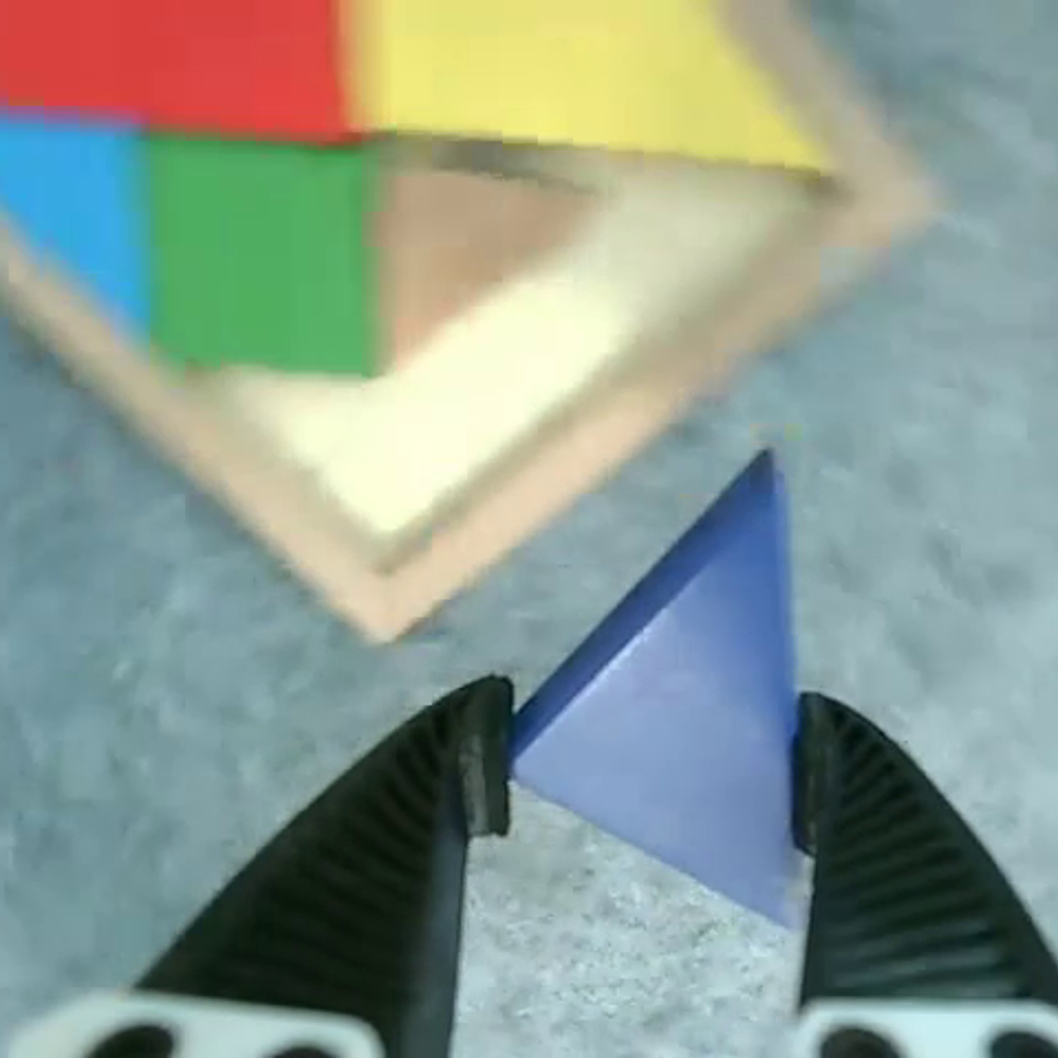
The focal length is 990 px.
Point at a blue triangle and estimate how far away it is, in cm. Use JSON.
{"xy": [62, 181], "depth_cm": 14.9}
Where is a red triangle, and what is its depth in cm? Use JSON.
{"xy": [203, 67], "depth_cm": 14.4}
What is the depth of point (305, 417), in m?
0.170
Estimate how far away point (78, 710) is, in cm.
19.1
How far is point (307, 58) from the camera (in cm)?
14.3
